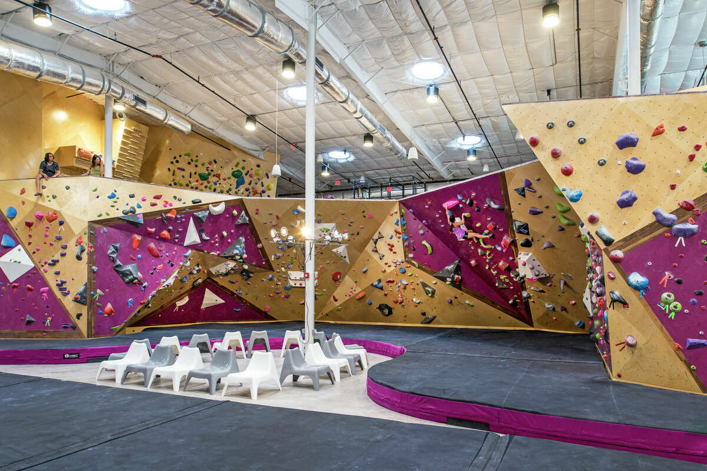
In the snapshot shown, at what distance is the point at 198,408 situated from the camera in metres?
5.27

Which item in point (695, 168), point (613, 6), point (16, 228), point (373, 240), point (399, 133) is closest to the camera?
point (695, 168)

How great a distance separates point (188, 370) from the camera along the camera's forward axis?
6.68 metres

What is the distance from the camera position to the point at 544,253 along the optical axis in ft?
31.1

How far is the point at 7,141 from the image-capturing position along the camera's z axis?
11.4 metres

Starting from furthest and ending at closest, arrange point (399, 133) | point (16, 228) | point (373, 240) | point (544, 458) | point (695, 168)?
point (399, 133)
point (373, 240)
point (16, 228)
point (695, 168)
point (544, 458)

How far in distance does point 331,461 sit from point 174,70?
1089 centimetres

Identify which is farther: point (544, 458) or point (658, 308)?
point (658, 308)

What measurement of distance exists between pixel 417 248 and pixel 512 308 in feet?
8.85

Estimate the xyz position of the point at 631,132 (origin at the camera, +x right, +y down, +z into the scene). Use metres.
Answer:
(3.36, -1.24, 5.82)

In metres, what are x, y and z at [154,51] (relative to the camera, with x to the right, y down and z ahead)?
(-4.49, -4.14, 10.84)

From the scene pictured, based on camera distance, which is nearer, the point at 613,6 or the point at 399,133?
the point at 613,6

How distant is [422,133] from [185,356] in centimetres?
1080

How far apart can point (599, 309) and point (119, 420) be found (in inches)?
239

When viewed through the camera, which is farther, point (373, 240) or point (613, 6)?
point (373, 240)

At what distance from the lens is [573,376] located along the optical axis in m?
6.08

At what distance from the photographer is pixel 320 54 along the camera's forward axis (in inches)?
427

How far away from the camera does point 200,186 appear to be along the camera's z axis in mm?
15586

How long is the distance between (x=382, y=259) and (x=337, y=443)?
30.0 feet

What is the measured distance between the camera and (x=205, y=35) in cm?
999

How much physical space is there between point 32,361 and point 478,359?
769 centimetres

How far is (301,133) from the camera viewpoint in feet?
51.3

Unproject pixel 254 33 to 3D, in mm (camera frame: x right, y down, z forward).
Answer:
(-1668, -3400, 8094)
